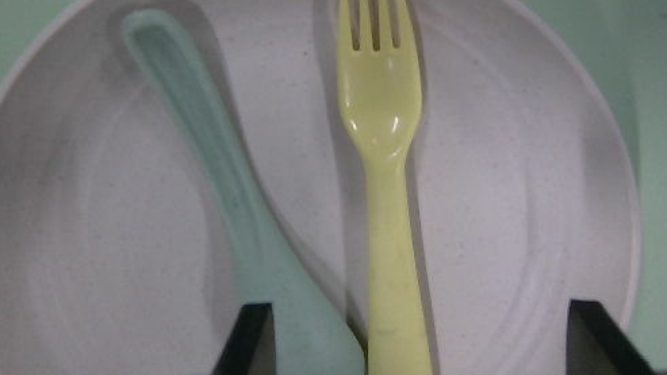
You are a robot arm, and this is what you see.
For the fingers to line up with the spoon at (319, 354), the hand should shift 30 millimeters left.
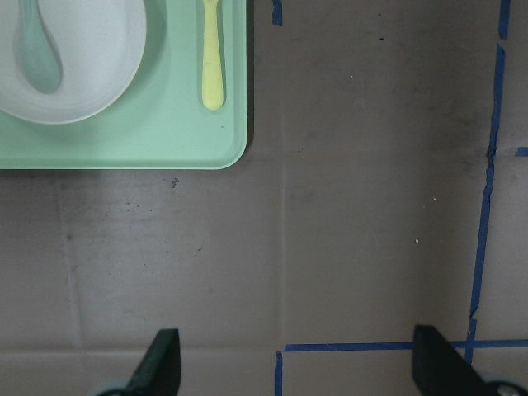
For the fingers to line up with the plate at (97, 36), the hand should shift 187 millimeters left.
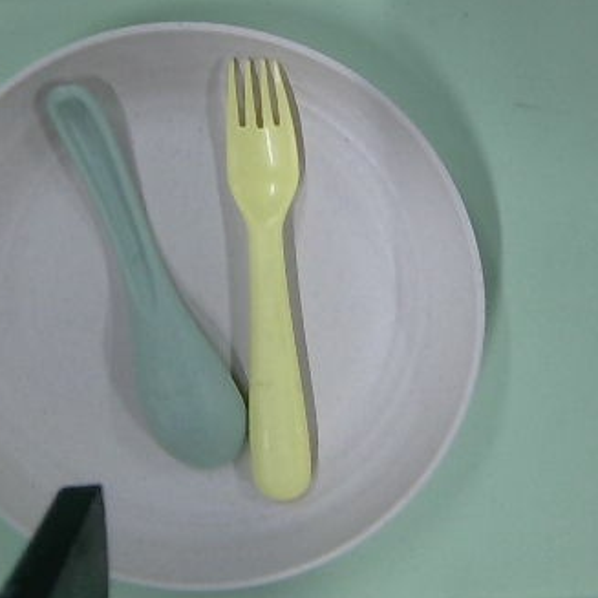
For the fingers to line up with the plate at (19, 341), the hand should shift 117 millimeters left.
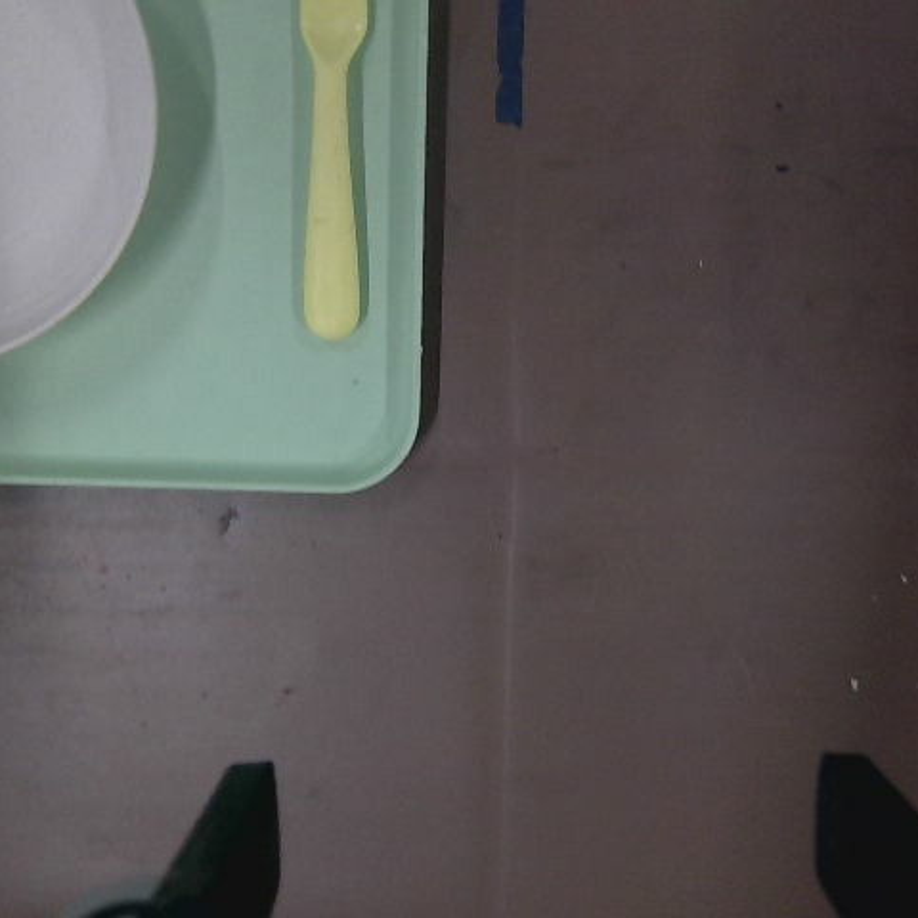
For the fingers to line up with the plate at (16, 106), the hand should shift 190 millimeters left.
